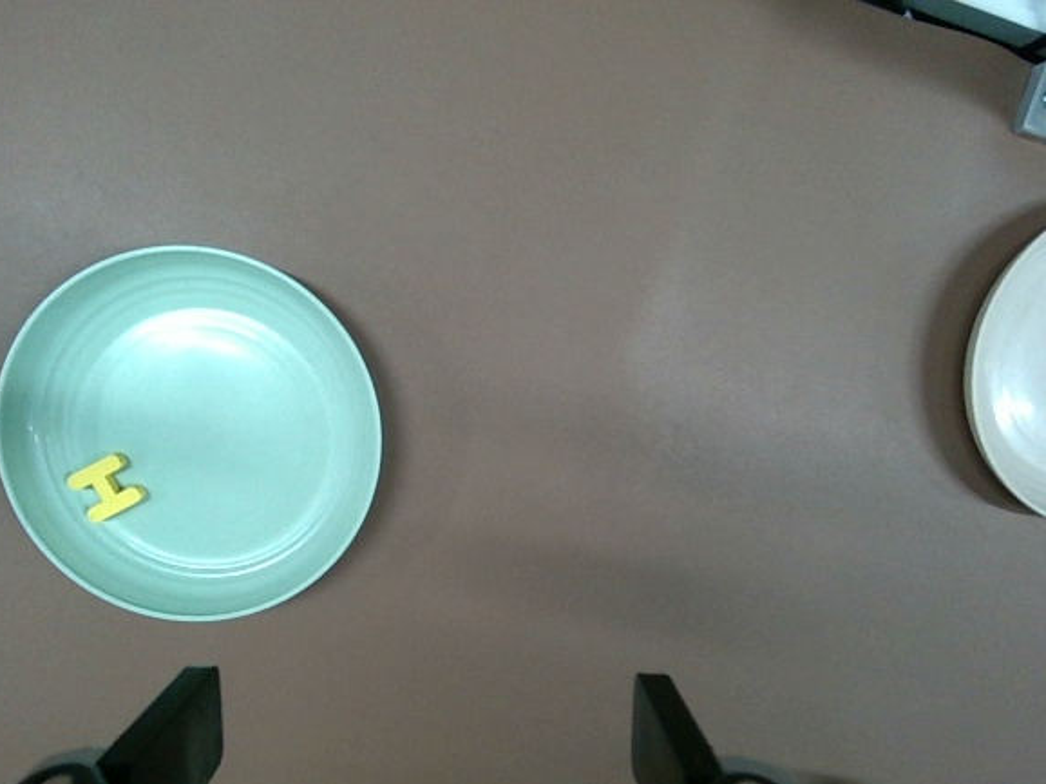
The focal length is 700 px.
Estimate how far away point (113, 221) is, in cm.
37.3
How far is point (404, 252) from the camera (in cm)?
38.8
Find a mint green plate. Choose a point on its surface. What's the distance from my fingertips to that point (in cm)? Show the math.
Where the fingertips would meet: at (428, 707), depth ≈ 16.4 cm
Mint green plate: at (196, 363), depth ≈ 38.3 cm
Ahead = object depth − fingertip depth = 38.3 − 16.4 = 21.9 cm
Right of the fingertips ≈ -14.1 cm
Down from the fingertips ≈ -10.6 cm
Total distance = √(ahead² + right² + down²) = √(21.9² + (-14.1)² + (-10.6)²) = 28.1 cm
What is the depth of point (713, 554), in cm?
42.9
